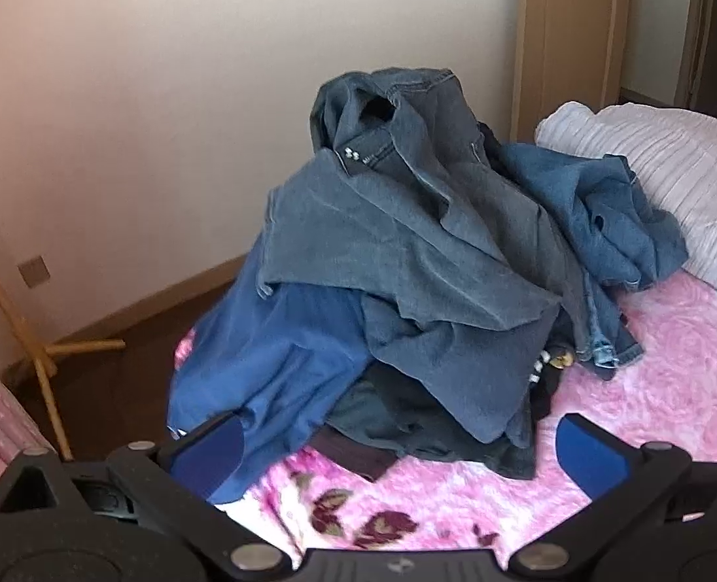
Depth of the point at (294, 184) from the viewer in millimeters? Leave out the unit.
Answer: 553
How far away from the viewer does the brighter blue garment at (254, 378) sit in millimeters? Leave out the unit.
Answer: 505
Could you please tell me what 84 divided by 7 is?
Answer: 84 divided by 7 is 12.
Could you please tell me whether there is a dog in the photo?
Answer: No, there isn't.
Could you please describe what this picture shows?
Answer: A heap of blue, grey and dark clothes lies on a pink floral bed cover beside a pale wall, with the gripper's two jaws visible at the bottom of the view.
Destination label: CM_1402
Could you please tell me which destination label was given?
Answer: CM_1402
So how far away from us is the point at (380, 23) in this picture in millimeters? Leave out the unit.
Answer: 1407
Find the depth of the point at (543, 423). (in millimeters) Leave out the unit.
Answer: 532
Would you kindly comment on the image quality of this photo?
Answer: The photo is a little soft and grainy, but the main things in it are still easy to make out.
